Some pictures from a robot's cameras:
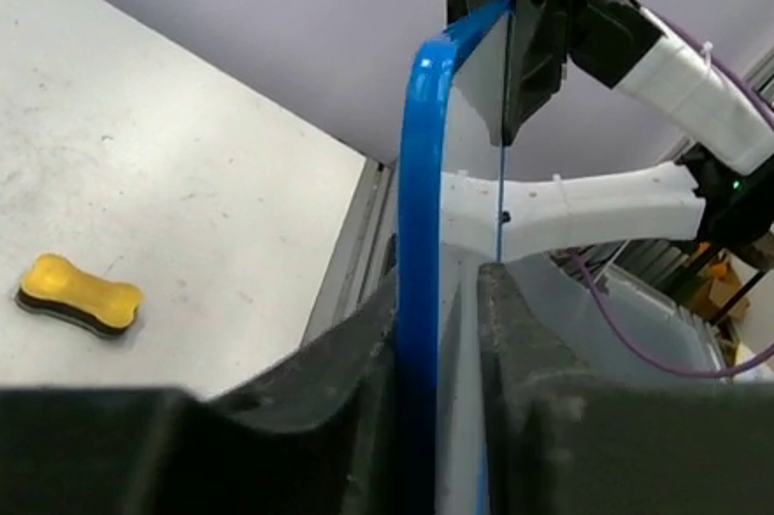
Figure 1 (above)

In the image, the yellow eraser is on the left.
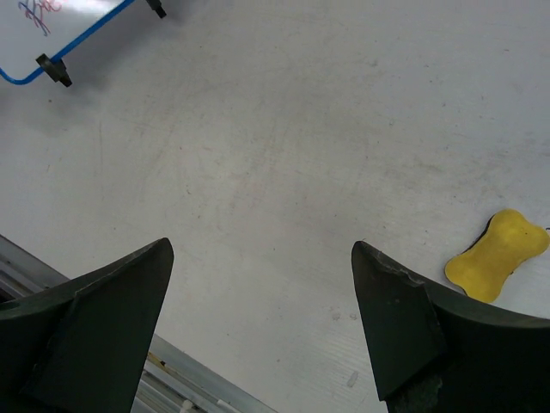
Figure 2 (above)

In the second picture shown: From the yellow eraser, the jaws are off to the left as seen in the photo.
